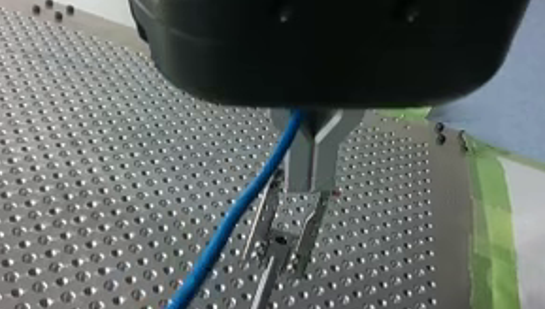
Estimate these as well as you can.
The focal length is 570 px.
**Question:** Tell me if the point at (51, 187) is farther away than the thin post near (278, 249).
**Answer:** yes

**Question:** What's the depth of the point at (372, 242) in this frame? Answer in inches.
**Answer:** 19.9 inches

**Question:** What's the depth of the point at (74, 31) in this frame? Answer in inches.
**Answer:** 27.8 inches

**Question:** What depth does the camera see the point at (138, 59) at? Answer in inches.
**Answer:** 26.9 inches

